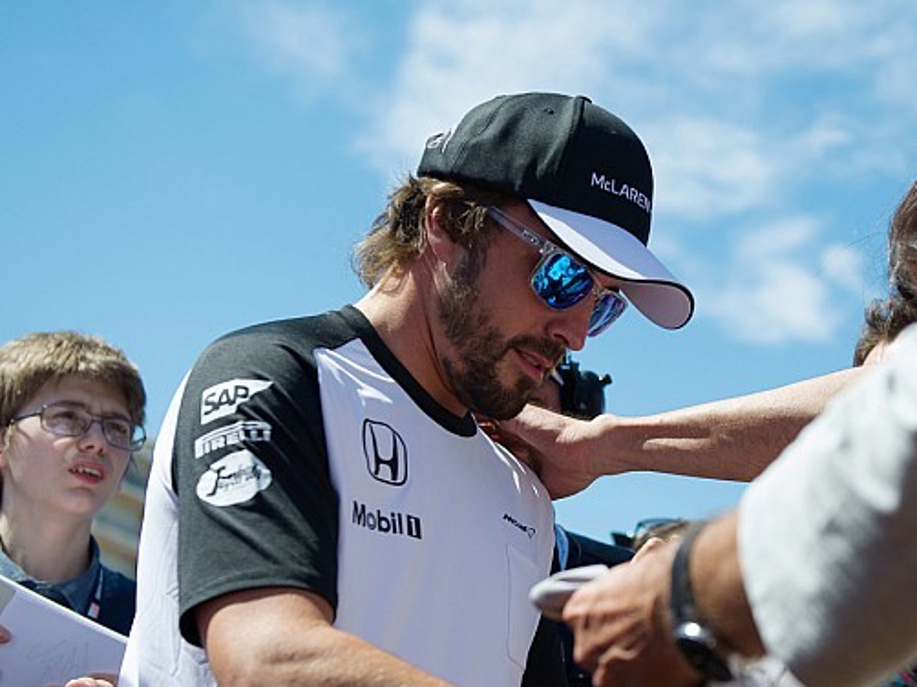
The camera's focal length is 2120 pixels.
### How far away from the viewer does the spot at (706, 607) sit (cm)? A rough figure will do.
Approximately 120 cm.

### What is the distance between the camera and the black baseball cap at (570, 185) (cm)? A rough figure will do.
Approximately 198 cm.

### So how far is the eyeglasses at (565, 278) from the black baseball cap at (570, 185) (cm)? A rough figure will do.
Approximately 9 cm.

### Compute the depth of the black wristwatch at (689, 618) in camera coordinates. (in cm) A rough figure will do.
Approximately 120 cm.

